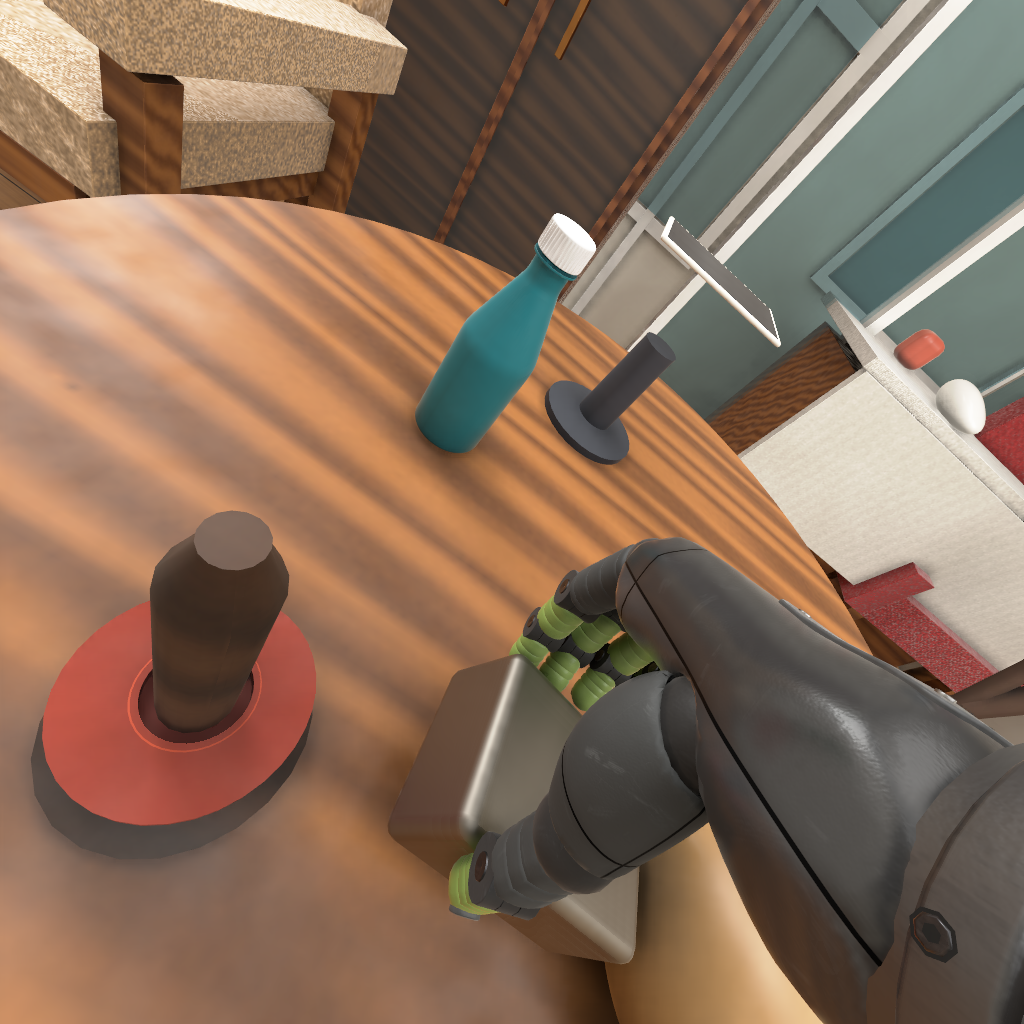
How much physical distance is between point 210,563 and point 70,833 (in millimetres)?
154

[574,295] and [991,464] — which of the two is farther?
[574,295]

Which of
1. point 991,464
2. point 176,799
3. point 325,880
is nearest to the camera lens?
point 176,799

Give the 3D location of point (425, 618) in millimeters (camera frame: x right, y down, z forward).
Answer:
(-51, 63, 268)

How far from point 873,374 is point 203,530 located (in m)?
1.474

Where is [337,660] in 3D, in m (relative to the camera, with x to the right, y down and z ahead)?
(-0.088, 0.075, 0.229)

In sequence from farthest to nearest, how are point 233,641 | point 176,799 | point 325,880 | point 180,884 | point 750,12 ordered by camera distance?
point 750,12 → point 325,880 → point 180,884 → point 176,799 → point 233,641

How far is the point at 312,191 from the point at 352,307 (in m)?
0.912

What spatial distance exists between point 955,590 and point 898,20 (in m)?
1.688

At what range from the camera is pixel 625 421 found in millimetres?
547

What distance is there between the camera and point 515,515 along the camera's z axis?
356 millimetres

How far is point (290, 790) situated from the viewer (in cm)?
19.2

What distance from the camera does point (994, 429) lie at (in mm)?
1525

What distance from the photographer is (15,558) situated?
0.184m

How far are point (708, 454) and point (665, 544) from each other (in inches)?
21.97

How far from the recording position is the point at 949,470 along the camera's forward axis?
121.3 centimetres

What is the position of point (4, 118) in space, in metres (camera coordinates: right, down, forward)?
(-0.667, -0.517, 0.595)

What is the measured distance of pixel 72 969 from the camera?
0.141 meters

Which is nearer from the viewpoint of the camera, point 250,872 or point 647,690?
point 647,690

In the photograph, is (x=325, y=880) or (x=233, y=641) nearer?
(x=233, y=641)

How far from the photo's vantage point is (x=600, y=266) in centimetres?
196.0

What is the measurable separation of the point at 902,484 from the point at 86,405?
1.679 metres

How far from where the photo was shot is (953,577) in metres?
1.399
